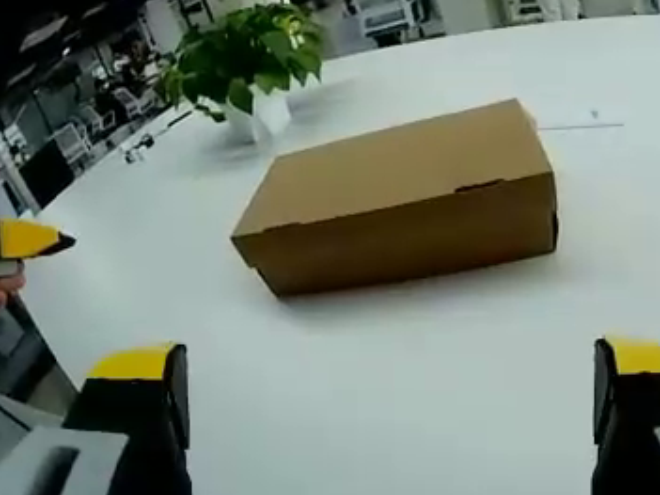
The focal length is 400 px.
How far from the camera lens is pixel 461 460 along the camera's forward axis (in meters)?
0.230

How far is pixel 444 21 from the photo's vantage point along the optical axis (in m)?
2.732

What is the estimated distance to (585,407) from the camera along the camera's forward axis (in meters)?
0.213

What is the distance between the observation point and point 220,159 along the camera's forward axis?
870mm

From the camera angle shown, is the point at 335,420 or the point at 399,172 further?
the point at 399,172

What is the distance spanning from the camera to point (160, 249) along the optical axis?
2.102ft

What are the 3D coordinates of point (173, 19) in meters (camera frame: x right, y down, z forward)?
(-2.846, -3.704, 5.624)

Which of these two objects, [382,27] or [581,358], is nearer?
[581,358]

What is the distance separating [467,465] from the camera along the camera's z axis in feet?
0.739

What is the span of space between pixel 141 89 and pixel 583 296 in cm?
634.9

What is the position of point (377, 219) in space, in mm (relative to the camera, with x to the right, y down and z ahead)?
(39, -23, 327)

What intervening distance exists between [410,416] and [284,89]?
68.9 centimetres

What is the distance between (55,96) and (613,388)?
693.8 cm

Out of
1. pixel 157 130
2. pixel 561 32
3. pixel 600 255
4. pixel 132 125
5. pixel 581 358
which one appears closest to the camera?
pixel 581 358

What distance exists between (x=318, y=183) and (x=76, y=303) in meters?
0.546

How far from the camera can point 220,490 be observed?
0.277 m

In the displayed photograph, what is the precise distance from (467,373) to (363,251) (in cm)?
14.2

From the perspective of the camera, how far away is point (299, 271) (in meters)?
0.396

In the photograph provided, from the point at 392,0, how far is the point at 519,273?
3290 millimetres

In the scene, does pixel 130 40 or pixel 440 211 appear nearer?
pixel 440 211

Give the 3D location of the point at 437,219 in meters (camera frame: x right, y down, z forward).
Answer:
(0.087, -0.022, 0.315)

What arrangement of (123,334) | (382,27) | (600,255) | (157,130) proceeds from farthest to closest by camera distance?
(382,27), (157,130), (123,334), (600,255)

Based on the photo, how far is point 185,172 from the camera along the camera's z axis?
906 mm
